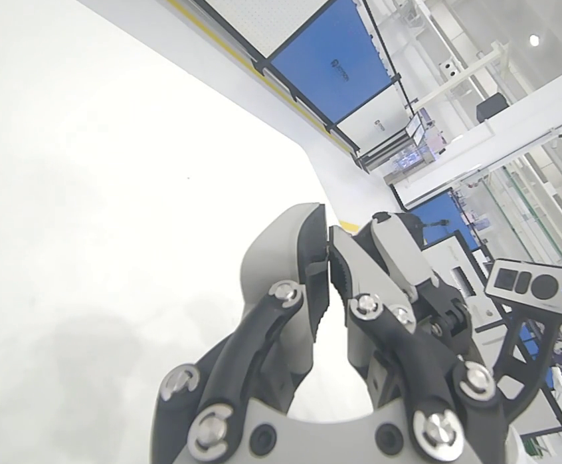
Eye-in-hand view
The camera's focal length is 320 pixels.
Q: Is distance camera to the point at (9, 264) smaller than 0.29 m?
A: yes
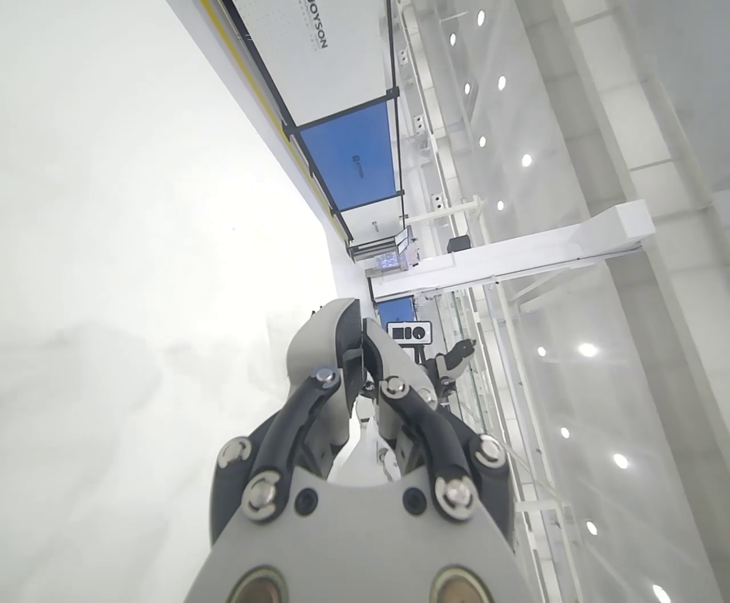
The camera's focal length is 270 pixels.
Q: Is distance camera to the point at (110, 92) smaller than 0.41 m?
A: yes
